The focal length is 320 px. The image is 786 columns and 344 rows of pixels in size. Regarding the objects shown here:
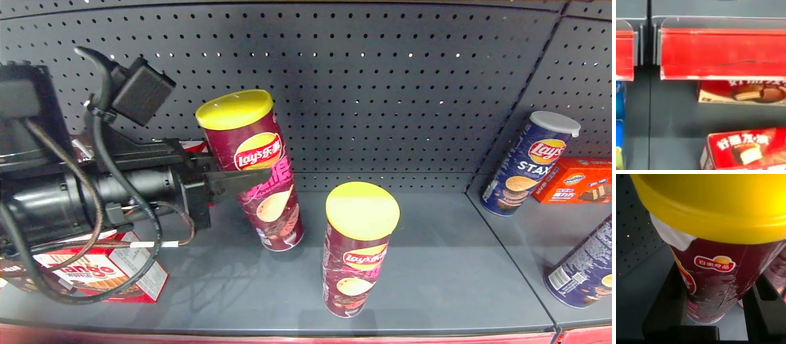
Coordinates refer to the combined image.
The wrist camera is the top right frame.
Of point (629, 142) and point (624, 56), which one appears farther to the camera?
point (629, 142)

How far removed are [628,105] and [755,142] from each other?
251mm

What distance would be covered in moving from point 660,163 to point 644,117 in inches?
3.67

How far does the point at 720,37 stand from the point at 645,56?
0.194 ft

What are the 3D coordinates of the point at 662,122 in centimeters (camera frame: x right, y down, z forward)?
(-7.5, 7.1, 60.6)

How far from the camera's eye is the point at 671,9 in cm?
23.3

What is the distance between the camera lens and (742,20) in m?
0.236

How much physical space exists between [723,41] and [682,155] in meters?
0.382

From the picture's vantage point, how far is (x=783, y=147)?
1.663ft

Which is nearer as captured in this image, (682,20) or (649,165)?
(682,20)

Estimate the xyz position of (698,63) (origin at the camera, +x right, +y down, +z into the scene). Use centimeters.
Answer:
(-0.3, -1.6, 23.9)

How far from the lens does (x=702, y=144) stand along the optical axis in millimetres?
594

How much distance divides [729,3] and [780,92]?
0.415 meters

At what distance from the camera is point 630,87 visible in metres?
0.634

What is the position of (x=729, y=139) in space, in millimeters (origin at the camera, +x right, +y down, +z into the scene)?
(41, 82, 504)

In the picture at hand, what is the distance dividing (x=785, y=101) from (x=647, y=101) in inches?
10.61

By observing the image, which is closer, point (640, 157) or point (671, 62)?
point (671, 62)

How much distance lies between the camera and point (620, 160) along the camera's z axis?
48.5 cm

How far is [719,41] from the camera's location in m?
0.235

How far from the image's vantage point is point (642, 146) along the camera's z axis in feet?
1.893

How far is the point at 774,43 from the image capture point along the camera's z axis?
0.241 m
